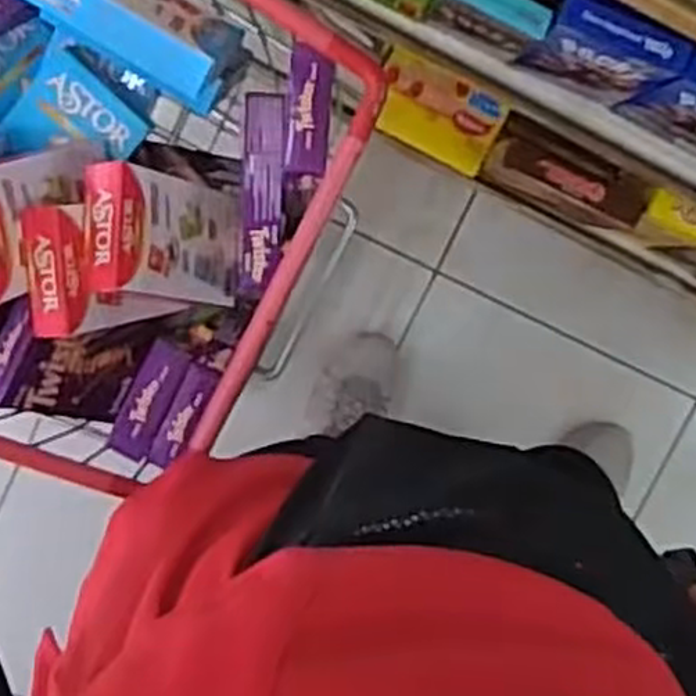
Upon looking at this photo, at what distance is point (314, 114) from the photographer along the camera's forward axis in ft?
2.160

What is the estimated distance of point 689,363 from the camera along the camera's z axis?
4.493ft

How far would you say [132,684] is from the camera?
12.26 inches

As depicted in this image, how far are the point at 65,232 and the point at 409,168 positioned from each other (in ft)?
2.226

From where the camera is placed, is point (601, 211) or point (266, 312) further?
point (601, 211)

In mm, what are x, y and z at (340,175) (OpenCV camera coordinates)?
(-6, -106, 622)

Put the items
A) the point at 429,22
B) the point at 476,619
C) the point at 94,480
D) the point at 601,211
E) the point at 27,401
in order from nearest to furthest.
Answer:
the point at 476,619
the point at 94,480
the point at 27,401
the point at 429,22
the point at 601,211

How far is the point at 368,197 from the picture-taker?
125.8 cm

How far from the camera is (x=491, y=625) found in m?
0.370

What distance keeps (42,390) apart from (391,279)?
0.704 meters

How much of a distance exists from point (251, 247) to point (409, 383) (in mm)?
688

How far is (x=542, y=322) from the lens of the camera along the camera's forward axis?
4.529ft

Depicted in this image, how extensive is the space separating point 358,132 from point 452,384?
79.4cm

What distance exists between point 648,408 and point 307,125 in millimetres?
874

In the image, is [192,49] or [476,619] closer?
[476,619]

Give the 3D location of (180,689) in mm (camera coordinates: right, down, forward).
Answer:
(-52, 105, 306)

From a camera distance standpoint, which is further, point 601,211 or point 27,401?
point 601,211

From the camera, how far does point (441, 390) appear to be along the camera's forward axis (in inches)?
54.19

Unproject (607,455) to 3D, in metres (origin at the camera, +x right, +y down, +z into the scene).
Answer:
(0.342, 0.143, 1.366)

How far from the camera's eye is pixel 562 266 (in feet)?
4.467

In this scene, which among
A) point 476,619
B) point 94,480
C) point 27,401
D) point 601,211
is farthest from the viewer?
point 601,211

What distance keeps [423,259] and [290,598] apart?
101.1cm

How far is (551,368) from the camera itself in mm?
1391
